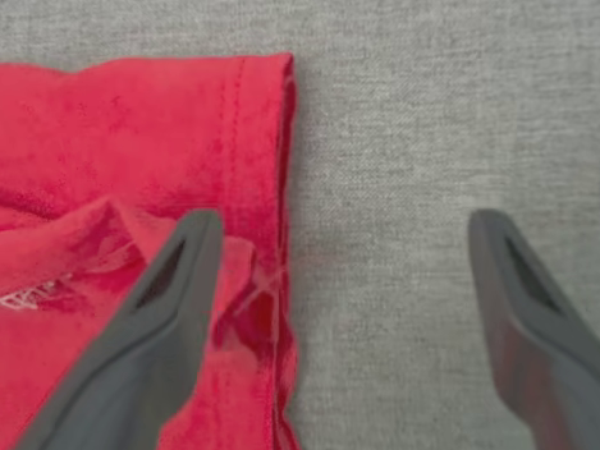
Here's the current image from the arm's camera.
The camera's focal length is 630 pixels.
(1) Need depth of the spot at [92, 194] from the camera.
Solution: 16.7 cm
(2) Please compare the spot at [552, 51] and the spot at [201, 214] and say which is nearer to the camera.
Solution: the spot at [201, 214]
(3) Depth reading at the spot at [248, 203]?
Solution: 15.5 cm
(4) I want to know how far the spot at [0, 249] is from the camera.
Solution: 16.4 cm
(5) Looking at this photo, what's the depth of the spot at [115, 108]?
Solution: 16.3 cm
